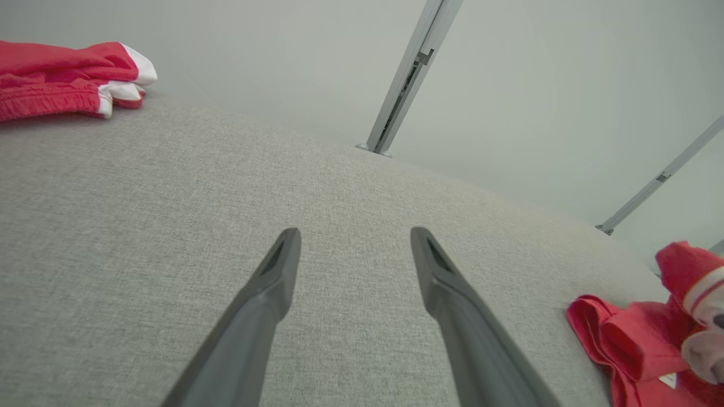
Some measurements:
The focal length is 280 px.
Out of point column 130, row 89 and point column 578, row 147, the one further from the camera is point column 578, row 147.
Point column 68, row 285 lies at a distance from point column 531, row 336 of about 29 cm.
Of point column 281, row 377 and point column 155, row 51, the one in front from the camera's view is point column 281, row 377.
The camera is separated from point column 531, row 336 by 21 cm.
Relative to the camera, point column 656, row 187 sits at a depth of 93 cm.
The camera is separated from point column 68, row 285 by 13 cm.
